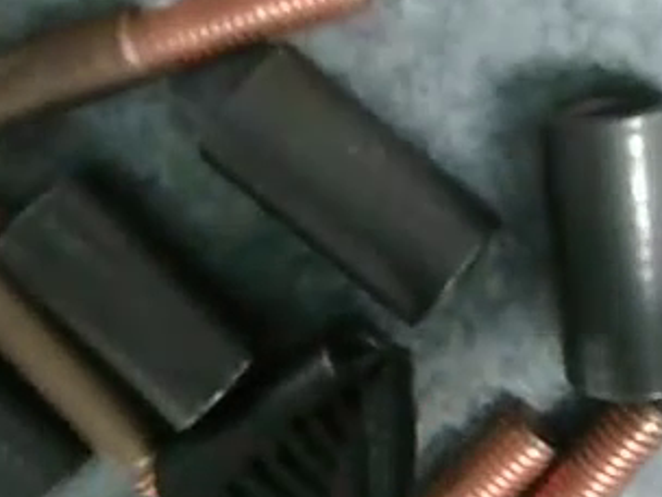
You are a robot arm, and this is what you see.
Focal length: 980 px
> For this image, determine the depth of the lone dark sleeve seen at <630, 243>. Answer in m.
0.109 m.
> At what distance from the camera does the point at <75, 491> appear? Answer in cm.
16.1 cm.
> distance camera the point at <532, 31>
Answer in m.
0.113 m.
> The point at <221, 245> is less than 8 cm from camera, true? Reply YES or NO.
NO.
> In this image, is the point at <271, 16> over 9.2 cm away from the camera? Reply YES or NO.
YES.
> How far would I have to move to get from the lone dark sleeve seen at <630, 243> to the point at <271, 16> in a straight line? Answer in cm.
5.0 cm.
